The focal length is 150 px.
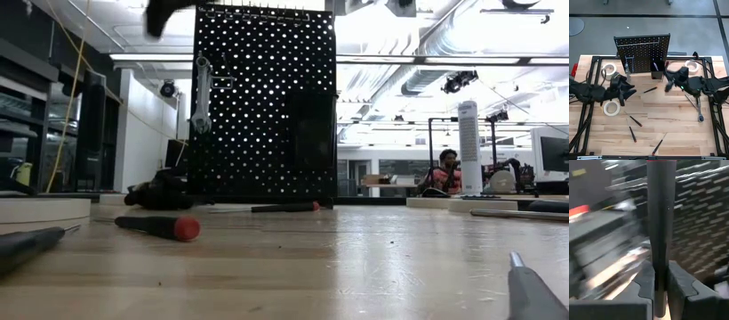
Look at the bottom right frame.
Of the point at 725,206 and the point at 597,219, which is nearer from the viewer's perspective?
the point at 725,206

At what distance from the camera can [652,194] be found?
77 mm

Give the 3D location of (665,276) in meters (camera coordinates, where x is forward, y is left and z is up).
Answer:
(0.092, -0.010, -0.022)

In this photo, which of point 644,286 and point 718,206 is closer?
point 644,286

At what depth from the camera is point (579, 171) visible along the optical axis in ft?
4.155

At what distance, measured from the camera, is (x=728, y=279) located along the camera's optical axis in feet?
0.991

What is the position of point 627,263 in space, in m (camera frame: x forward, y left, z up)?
(0.804, 0.112, -0.122)

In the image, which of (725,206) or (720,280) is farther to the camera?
(720,280)

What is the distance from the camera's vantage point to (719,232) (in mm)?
274

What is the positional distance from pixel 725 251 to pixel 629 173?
0.254m

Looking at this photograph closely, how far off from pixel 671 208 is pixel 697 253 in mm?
267

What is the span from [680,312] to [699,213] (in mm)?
244

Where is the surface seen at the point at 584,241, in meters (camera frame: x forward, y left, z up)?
(0.870, 0.370, -0.008)

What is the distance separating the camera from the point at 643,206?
0.357 m

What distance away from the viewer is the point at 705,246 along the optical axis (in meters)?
0.307

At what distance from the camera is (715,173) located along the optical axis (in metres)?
0.245

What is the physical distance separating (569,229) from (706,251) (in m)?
0.962

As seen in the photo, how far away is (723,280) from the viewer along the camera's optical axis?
0.309m

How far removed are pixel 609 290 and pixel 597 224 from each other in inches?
18.03

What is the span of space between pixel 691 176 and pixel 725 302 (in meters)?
0.270

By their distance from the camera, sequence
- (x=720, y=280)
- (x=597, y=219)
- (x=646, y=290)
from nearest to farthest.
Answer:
(x=646, y=290)
(x=720, y=280)
(x=597, y=219)

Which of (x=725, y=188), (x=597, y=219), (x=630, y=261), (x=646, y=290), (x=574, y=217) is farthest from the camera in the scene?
(x=574, y=217)

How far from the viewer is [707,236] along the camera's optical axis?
292 millimetres
